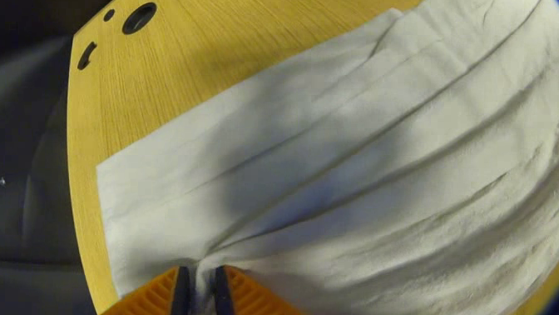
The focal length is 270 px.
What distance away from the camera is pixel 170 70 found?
196 millimetres

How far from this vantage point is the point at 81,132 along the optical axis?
8.62 inches

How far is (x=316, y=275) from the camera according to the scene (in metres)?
0.118

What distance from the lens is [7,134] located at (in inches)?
10.77

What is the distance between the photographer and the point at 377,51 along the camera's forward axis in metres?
0.138

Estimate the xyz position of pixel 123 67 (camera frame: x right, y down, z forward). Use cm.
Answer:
(-15.4, -10.6, 22.3)

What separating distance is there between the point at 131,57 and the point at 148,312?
10.16 inches

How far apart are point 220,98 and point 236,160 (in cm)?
5.0

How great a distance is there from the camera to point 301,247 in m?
0.124

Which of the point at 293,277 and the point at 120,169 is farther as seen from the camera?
the point at 120,169

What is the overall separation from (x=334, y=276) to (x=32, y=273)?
0.527 m

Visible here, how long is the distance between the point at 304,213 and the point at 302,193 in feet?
0.037

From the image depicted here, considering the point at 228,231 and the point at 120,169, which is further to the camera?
the point at 120,169

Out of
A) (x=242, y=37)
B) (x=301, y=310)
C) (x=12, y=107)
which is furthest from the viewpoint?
(x=12, y=107)

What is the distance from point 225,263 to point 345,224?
0.066 meters

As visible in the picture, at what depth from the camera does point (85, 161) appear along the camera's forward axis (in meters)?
0.204

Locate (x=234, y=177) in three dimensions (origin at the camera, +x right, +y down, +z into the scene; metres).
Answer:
(-0.025, 0.013, 0.147)

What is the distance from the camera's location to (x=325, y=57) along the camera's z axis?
0.149m

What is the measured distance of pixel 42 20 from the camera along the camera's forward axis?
22.8 cm

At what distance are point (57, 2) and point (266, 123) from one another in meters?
0.384

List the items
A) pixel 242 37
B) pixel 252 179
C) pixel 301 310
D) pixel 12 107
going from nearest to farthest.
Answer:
pixel 301 310
pixel 252 179
pixel 242 37
pixel 12 107

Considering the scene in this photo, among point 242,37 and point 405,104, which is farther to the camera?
point 242,37

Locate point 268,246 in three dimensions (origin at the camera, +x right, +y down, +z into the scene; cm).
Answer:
(-0.4, 5.0, 12.8)
